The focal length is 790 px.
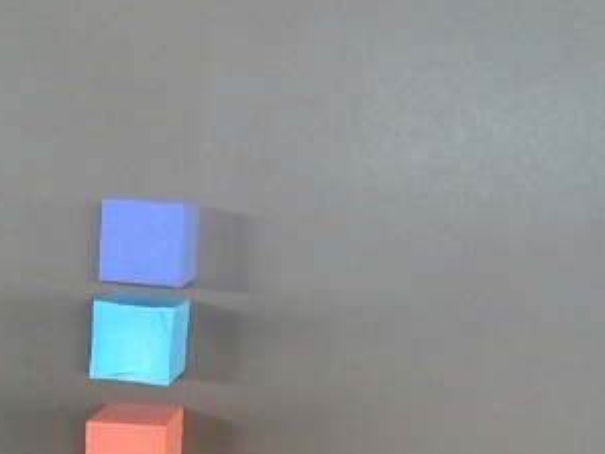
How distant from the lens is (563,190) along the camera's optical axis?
2.006 ft

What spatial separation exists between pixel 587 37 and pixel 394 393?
31.0cm

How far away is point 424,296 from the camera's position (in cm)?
62.3

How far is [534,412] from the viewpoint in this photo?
0.619m

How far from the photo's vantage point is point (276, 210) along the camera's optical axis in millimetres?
629

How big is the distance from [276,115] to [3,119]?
0.217 metres

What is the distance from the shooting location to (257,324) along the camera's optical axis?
63.3 cm

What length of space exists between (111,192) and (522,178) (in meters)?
0.323

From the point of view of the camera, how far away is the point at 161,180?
2.080ft

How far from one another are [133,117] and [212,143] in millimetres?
66

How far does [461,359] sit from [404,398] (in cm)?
5.6

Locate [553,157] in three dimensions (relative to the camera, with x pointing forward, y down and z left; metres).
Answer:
(0.611, -0.052, -0.193)

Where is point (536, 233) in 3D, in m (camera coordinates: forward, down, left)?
(0.614, 0.005, -0.183)

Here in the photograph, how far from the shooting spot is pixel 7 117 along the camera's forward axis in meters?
0.641

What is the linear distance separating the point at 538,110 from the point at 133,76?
31.3 cm

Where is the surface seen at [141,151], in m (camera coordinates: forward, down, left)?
(0.634, -0.058, 0.126)

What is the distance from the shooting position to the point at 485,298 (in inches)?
24.37

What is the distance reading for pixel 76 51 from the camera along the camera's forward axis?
2.084 ft
